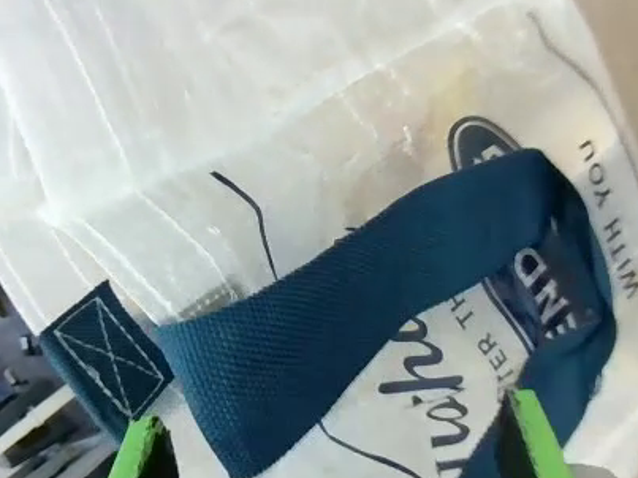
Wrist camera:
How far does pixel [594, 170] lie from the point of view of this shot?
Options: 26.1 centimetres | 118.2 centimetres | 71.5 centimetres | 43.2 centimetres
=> 26.1 centimetres
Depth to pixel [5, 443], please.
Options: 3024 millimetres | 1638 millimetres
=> 1638 millimetres
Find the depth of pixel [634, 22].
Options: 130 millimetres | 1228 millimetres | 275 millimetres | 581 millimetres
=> 275 millimetres
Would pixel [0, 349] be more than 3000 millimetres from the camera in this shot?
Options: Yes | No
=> No
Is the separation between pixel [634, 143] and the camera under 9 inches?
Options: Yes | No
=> No
